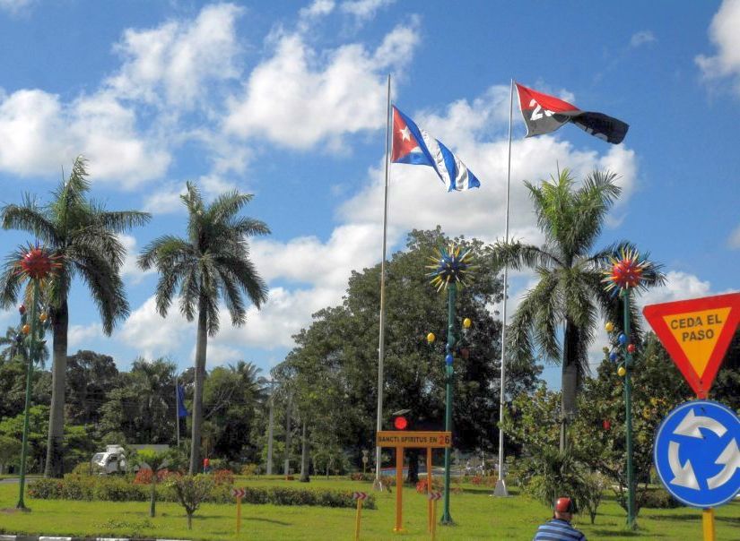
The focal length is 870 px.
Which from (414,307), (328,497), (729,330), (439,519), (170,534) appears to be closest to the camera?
(729,330)

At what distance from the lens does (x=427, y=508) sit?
1072 inches

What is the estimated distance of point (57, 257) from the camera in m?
30.6

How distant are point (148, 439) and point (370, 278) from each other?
3005 centimetres

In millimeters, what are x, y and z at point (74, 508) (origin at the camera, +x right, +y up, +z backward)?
(-8205, -6602, -24031)

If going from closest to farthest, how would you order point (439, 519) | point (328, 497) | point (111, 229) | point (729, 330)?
point (729, 330) < point (439, 519) < point (328, 497) < point (111, 229)

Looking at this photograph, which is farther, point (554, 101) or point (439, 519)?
point (554, 101)

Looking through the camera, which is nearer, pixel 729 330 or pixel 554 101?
pixel 729 330

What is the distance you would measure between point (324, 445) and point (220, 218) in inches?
548

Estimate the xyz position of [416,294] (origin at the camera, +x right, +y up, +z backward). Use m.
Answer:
(2.33, -1.19, -43.34)

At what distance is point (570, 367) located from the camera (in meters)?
28.4

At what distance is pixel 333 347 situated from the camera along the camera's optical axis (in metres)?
45.2

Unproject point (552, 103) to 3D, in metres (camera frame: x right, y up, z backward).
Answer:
(6.05, 5.53, -28.66)

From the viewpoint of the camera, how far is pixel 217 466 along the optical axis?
159 feet

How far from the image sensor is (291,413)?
57.4 metres

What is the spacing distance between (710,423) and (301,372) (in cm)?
4240

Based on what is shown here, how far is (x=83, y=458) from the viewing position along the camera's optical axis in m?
50.0

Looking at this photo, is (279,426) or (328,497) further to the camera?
(279,426)

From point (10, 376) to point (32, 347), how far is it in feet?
137

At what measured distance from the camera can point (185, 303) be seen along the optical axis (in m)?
36.0

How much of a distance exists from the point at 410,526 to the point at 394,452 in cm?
3525

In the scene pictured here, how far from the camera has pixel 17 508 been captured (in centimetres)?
2273

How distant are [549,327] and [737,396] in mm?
27365
